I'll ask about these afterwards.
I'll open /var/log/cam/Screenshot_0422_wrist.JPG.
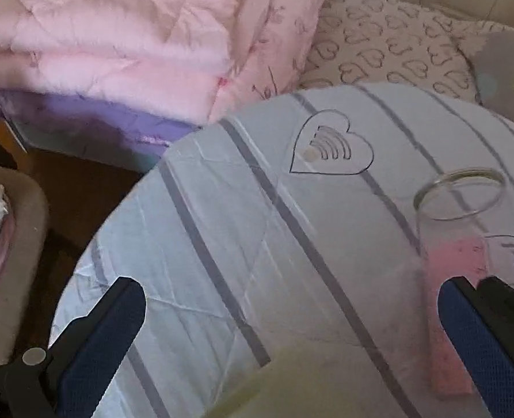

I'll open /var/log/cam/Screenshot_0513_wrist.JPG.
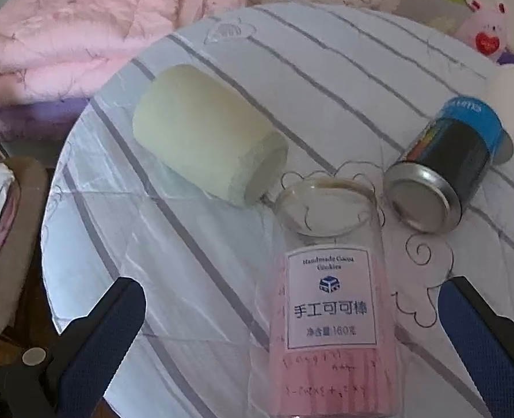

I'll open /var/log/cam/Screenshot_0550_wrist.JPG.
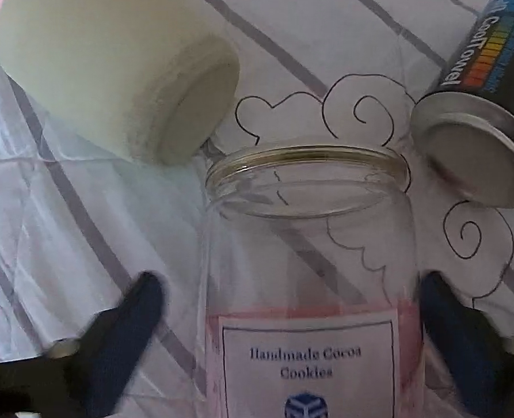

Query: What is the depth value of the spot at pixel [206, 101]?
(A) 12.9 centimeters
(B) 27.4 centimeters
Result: (A)
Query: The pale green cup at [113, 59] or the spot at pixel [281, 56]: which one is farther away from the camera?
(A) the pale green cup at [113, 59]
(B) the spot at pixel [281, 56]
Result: (B)
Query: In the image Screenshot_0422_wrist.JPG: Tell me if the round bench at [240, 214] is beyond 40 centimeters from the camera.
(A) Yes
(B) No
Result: (B)
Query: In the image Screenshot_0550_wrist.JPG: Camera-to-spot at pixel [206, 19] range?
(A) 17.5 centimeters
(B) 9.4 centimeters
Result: (A)
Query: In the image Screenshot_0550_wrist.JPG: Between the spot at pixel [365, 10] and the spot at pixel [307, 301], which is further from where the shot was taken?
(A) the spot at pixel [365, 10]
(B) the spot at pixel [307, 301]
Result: (A)
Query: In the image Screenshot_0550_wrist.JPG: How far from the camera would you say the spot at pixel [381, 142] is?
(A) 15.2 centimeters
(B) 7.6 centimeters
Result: (A)
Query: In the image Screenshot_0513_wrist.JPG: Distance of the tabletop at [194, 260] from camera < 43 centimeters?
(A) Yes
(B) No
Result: (A)
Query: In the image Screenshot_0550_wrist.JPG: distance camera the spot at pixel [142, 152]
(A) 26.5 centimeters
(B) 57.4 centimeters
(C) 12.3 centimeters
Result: (C)
